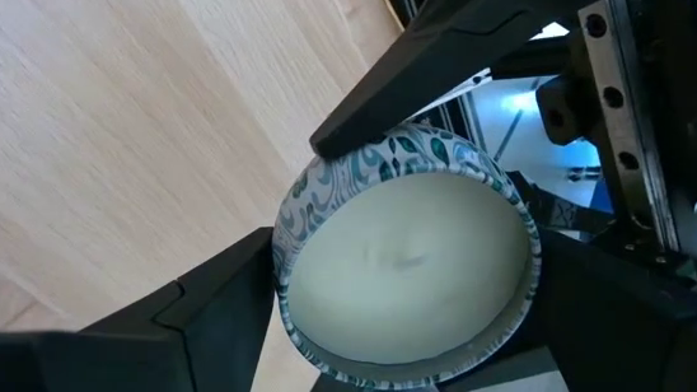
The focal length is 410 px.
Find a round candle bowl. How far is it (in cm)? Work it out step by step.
Location: (405, 267)
Opposite edges: (280, 308), (529, 213)
Apparent size = √((529 − 280)² + (308 − 213)²) = 267 px
Physical size ≈ 5.7 cm
Distance from the camera = focal length × physical size ÷ apparent size = 410 × 5.7 ÷ 267 = 8.8 cm
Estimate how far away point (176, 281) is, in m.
0.074
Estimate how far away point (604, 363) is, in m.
0.072
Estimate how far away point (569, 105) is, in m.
0.128
